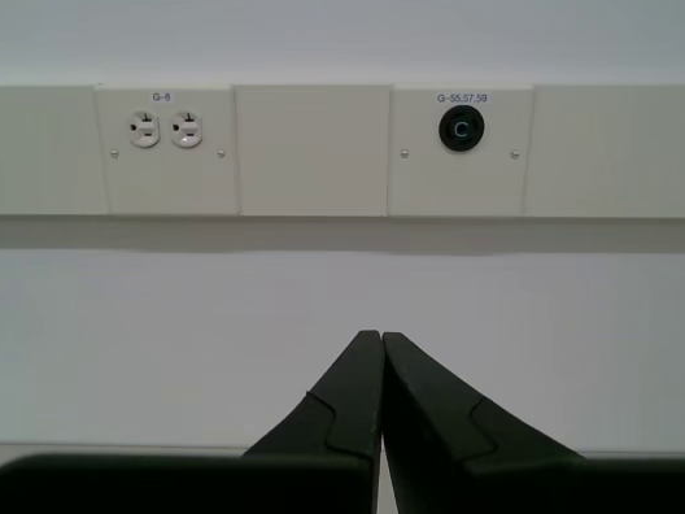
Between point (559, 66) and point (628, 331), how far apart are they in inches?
11.83

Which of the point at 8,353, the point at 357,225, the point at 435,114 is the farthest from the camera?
the point at 8,353

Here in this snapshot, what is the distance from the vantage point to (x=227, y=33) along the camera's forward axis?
1.457ft

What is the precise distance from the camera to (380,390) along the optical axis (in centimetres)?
7.8

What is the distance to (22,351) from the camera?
56.0cm

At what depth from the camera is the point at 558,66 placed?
1.492 ft

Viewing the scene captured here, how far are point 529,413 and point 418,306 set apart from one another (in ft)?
0.648

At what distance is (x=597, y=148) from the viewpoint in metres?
0.445

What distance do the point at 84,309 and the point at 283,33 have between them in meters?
0.357

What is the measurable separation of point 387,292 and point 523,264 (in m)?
0.146

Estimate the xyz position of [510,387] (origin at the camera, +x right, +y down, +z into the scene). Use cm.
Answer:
(19.5, 15.1, 58.2)

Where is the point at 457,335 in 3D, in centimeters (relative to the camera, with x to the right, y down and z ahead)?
(12.7, 8.7, 55.9)

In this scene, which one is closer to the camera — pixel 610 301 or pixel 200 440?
pixel 610 301

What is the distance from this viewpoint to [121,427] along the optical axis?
59.6 cm

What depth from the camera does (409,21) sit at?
0.442 metres

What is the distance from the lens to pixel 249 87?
1.384 ft

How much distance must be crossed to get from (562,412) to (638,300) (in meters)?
0.157

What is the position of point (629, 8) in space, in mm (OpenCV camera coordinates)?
(251, -217, 440)

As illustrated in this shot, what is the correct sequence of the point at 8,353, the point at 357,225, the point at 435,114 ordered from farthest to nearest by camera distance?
the point at 8,353, the point at 357,225, the point at 435,114

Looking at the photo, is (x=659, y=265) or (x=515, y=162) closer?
(x=515, y=162)

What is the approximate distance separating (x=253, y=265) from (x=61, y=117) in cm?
22.1

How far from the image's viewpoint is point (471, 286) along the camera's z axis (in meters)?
0.538
